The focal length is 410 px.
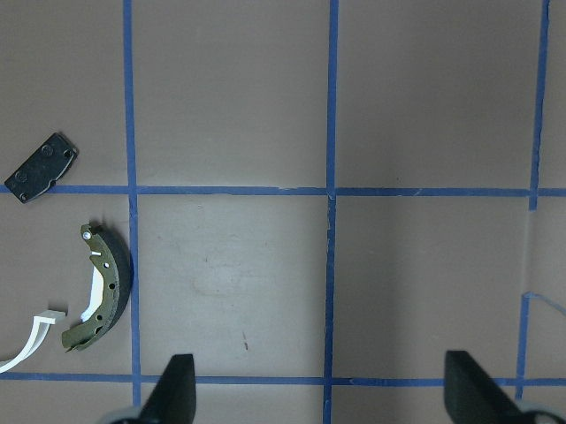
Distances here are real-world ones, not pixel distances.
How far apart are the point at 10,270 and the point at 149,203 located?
7.66 inches

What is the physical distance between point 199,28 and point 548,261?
0.49m

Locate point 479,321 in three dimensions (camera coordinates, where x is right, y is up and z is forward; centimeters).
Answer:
(23.4, -13.6, 51.1)

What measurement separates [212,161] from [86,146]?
149 mm

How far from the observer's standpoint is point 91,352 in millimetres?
518

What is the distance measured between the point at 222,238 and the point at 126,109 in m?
0.19

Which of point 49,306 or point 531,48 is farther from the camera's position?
point 49,306

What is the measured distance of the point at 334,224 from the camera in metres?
0.50

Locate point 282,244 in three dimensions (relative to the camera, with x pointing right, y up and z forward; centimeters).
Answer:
(-0.9, -4.0, 49.9)

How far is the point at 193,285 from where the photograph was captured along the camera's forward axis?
507 mm

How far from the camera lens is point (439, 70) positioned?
470 mm

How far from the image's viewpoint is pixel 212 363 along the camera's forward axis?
51.9 cm

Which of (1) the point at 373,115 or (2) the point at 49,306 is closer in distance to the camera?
(1) the point at 373,115

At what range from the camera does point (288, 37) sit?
1.524 feet

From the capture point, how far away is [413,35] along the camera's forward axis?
464 millimetres

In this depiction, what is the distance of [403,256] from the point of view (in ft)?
1.64

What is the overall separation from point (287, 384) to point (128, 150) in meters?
0.35

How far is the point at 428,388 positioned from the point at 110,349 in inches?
15.83

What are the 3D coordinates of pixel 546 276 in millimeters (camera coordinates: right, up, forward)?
(312, -79, 503)

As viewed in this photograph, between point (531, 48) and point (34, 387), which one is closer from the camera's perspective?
point (531, 48)

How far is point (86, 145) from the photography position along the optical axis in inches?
19.06
